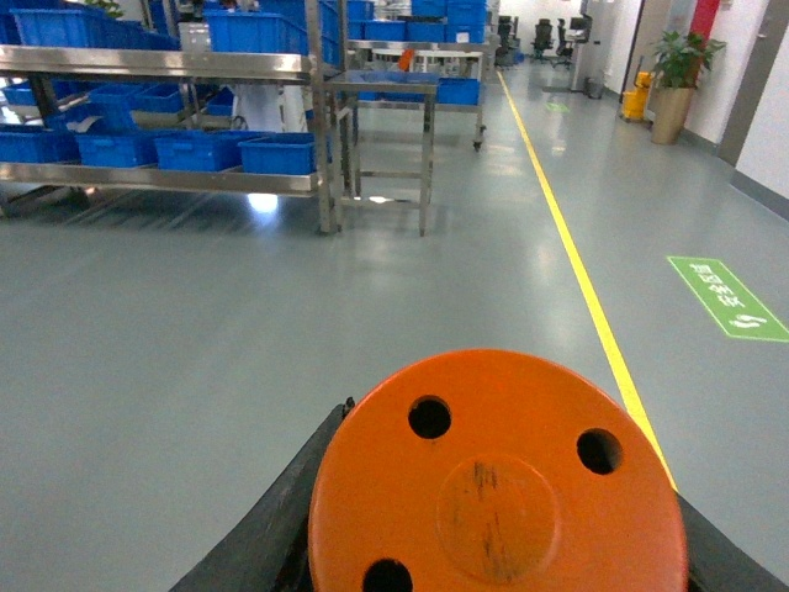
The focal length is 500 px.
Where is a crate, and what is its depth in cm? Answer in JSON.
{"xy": [277, 153], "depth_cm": 243.9}
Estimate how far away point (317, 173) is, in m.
2.555
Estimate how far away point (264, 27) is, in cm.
213.2
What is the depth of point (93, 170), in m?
2.528
